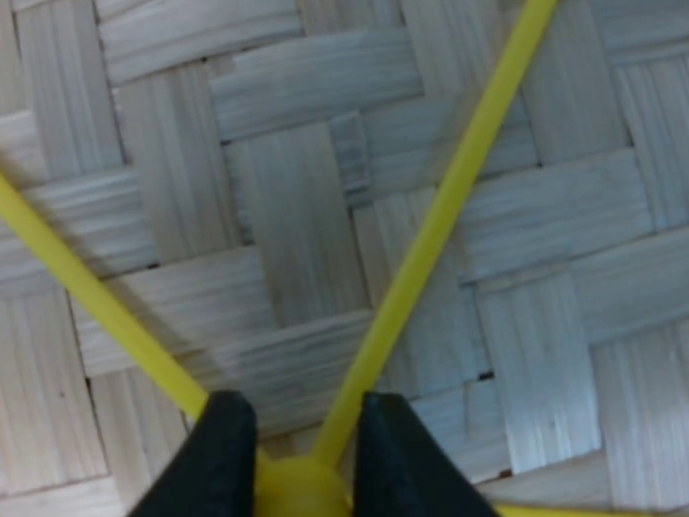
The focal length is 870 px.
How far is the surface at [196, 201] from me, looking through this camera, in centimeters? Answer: 12.1
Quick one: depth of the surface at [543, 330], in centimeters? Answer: 12.8
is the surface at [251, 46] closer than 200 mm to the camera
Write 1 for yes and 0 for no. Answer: 1
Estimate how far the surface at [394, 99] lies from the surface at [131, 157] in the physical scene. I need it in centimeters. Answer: 3.8
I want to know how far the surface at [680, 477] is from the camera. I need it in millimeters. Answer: 133
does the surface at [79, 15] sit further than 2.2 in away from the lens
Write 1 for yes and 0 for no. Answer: 1
